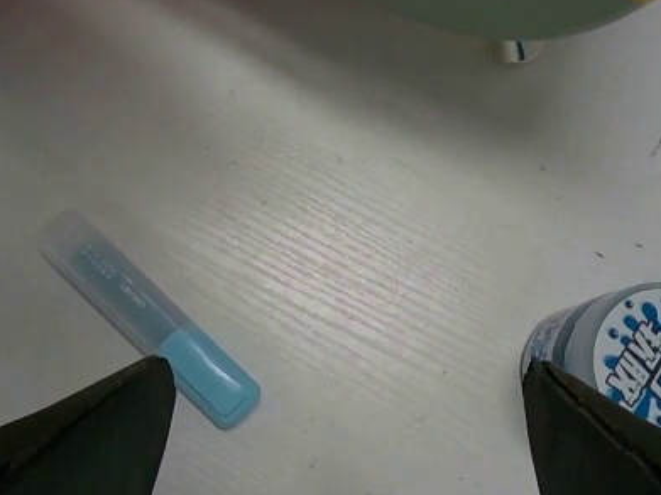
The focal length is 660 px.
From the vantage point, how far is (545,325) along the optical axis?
0.299 metres

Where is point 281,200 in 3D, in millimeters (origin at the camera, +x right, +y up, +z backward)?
(-23, 22, -317)

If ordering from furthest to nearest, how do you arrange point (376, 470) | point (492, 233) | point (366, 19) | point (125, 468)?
point (366, 19) > point (492, 233) > point (376, 470) > point (125, 468)

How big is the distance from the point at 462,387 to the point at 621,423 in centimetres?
20.4

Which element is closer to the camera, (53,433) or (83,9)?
(53,433)

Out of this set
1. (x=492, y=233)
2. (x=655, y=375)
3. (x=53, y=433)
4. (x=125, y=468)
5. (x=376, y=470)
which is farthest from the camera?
(x=492, y=233)

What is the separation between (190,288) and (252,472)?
0.285 feet

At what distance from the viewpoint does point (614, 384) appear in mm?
235

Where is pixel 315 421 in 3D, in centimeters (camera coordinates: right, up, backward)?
(-0.7, -7.8, -29.2)

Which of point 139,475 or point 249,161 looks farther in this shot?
point 249,161

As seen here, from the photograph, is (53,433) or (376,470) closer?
(53,433)

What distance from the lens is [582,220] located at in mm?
324

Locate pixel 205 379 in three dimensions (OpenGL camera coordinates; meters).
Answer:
(-0.052, -0.056, -0.279)

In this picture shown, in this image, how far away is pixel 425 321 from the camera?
1.006 feet

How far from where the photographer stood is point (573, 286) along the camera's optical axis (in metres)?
0.316

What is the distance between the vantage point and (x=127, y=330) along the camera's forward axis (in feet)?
0.951

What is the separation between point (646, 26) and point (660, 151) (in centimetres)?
7.1

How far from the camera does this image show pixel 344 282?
12.15 inches

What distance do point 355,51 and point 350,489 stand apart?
211 mm

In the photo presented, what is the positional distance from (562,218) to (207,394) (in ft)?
0.619

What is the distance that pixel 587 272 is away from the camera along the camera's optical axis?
0.318 metres

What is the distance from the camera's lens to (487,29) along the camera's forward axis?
0.977ft

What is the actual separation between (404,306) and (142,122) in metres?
0.150
